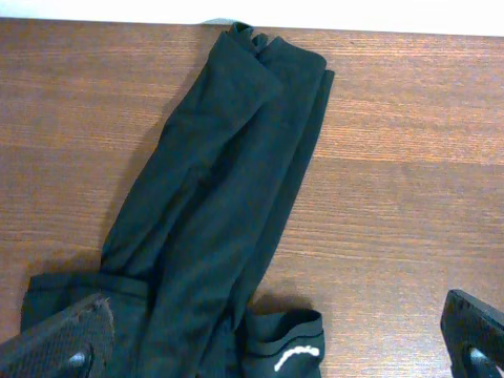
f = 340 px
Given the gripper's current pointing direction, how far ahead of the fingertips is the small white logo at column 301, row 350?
15.0 cm
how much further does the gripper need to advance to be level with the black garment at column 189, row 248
19.8 cm
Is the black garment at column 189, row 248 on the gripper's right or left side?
left
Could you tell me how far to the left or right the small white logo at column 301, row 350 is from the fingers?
2.1 cm to the right
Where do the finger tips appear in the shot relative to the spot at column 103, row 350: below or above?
above
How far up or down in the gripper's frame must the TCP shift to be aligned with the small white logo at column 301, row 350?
20.4 cm down
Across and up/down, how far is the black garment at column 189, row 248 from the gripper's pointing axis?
8.7 cm to the left, 12.3 cm down
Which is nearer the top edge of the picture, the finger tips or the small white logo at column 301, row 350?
the finger tips
